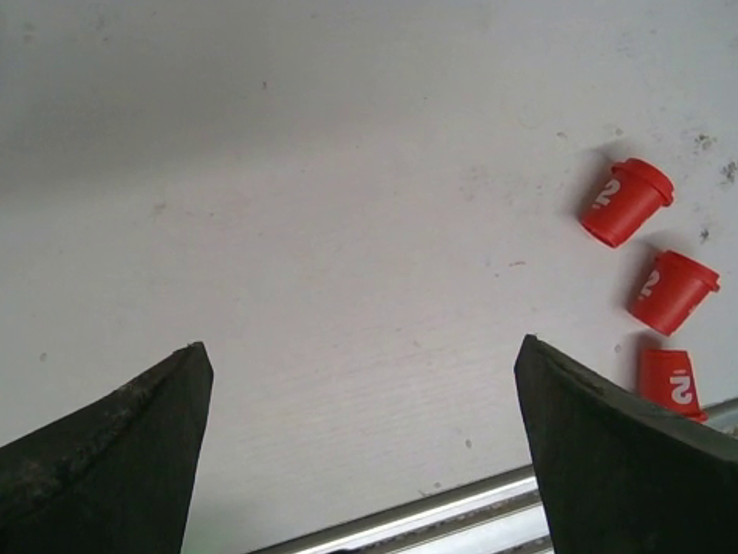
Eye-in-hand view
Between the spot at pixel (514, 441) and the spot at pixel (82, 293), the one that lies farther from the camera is the spot at pixel (514, 441).
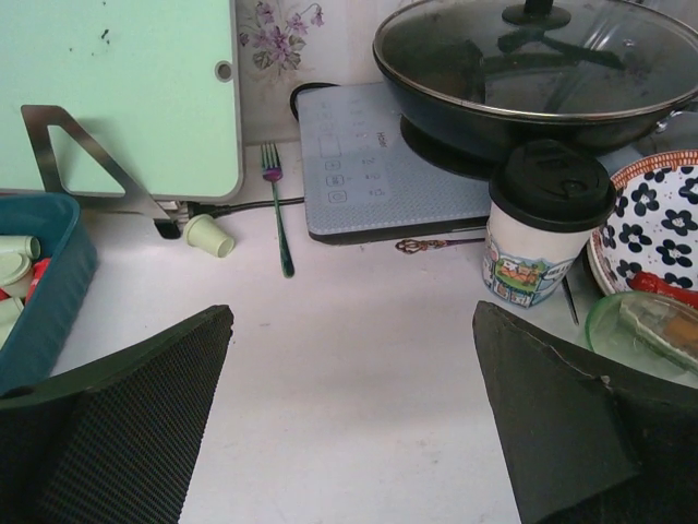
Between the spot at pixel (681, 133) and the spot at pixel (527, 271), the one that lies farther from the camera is the spot at pixel (681, 133).
